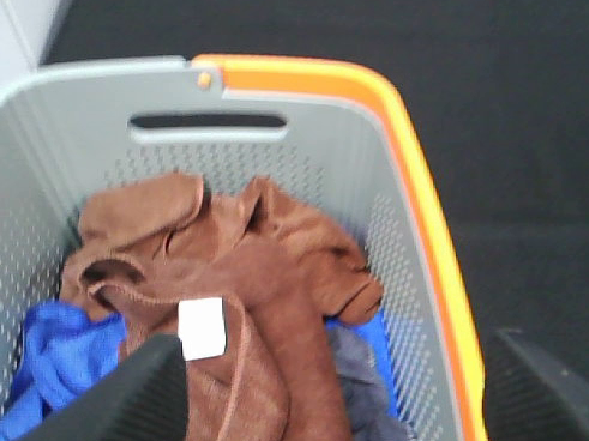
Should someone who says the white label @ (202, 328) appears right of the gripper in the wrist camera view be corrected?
yes
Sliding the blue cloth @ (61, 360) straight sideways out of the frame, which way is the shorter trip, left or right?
left
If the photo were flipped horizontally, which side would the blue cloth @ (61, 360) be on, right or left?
right
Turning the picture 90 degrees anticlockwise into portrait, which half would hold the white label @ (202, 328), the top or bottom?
bottom
